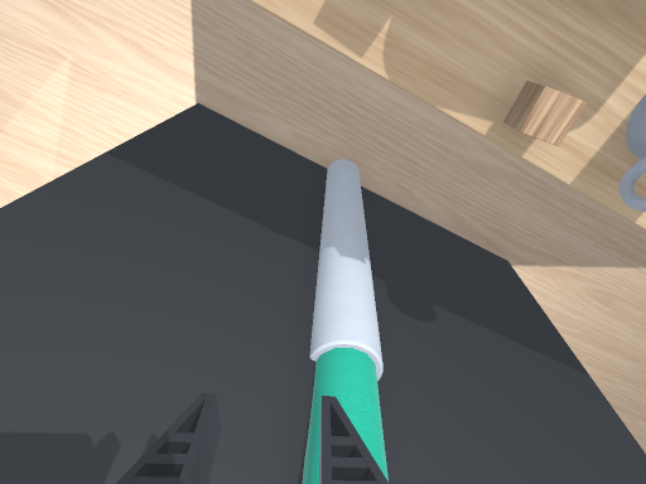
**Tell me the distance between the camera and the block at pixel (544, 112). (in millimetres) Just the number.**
285

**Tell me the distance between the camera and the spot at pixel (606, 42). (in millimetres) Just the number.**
291

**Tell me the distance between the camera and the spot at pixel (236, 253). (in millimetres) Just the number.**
535

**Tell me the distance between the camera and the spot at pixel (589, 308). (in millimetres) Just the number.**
1223

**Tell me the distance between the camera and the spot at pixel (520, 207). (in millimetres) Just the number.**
1064

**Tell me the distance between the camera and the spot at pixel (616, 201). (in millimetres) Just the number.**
353

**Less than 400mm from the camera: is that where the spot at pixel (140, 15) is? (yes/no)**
No.

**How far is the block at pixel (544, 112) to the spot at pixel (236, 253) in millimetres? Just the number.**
396

